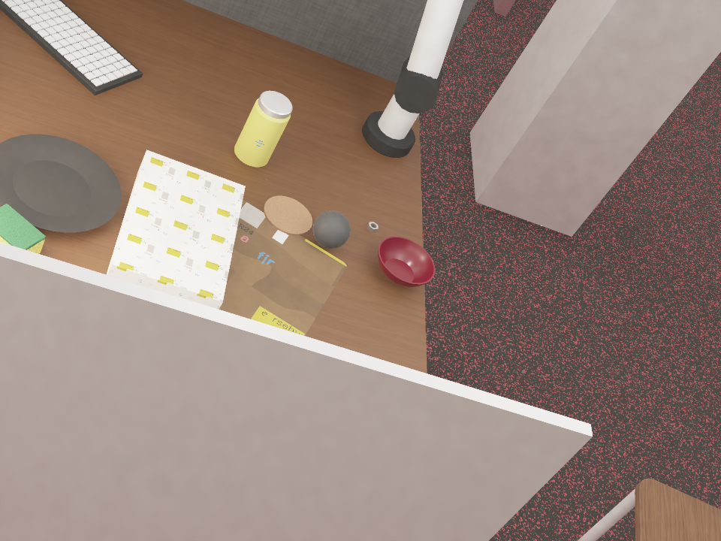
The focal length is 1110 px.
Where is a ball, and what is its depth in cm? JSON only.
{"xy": [331, 229], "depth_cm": 206.9}
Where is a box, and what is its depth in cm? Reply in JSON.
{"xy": [178, 231], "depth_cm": 189.7}
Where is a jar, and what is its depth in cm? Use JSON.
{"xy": [263, 128], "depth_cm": 211.3}
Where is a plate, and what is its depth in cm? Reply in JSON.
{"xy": [57, 183], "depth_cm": 192.9}
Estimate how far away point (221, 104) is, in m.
2.277
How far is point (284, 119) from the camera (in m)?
2.112
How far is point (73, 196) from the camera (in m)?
1.925
